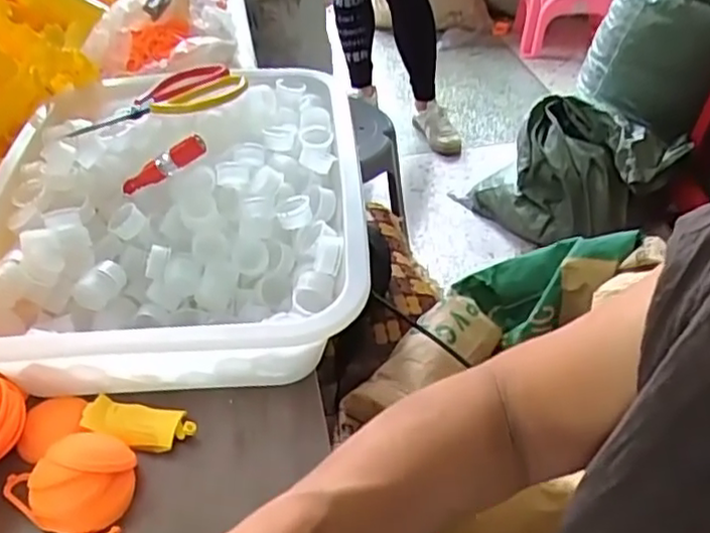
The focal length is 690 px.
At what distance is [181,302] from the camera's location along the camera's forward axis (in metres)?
0.523

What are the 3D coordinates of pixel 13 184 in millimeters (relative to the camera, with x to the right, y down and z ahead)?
(-270, -65, 529)

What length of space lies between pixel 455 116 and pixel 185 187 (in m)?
1.627

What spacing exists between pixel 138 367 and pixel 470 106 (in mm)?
1836

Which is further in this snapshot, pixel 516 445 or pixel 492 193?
pixel 492 193

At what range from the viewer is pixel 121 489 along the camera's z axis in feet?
1.361

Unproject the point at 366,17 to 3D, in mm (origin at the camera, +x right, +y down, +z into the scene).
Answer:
(30, -699, 1932)

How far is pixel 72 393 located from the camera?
1.558 ft

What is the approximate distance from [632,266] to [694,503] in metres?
0.583

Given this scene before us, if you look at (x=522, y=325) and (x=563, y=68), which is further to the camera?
(x=563, y=68)

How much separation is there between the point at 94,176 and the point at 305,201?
0.593 ft

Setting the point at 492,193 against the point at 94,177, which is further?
the point at 492,193

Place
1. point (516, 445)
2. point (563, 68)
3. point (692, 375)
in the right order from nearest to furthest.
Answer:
point (692, 375), point (516, 445), point (563, 68)

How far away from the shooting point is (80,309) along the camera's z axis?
20.04 inches

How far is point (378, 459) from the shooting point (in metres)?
0.318

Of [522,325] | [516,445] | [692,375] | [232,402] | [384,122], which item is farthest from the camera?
[384,122]

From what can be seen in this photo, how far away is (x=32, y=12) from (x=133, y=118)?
345 millimetres

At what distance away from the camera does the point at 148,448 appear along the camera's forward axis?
1.477ft

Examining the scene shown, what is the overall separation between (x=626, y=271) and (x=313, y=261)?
459 millimetres

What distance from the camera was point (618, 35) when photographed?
1.559m

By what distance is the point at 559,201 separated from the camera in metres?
1.630

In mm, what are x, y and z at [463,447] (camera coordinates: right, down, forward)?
(53, 89, 338)

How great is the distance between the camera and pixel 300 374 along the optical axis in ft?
1.578
